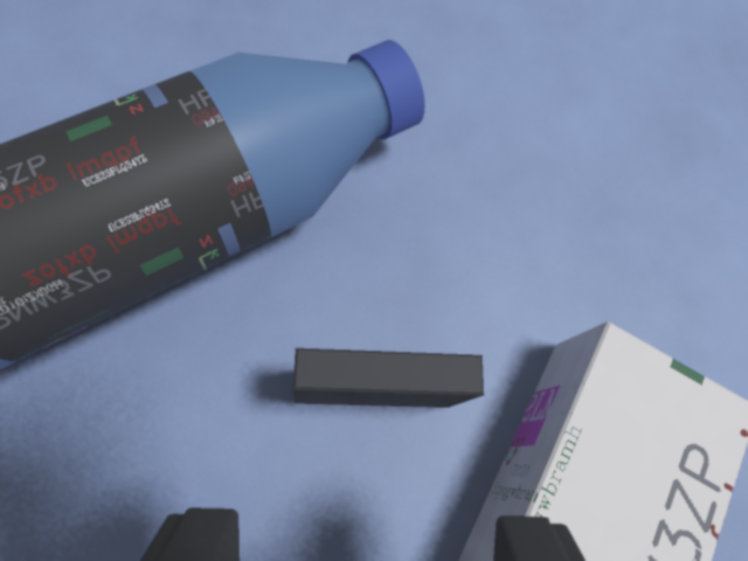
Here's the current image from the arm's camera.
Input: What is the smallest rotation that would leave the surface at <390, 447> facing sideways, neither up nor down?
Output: 90 degrees
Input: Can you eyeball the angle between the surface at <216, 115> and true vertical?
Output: 86 degrees
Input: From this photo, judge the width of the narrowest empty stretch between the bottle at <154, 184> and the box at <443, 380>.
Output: 3.8cm
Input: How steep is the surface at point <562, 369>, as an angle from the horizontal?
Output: 90 degrees
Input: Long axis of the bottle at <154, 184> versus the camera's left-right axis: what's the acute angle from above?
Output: 31 degrees
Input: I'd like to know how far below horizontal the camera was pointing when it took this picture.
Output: 71 degrees
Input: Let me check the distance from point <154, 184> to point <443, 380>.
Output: 9.3cm
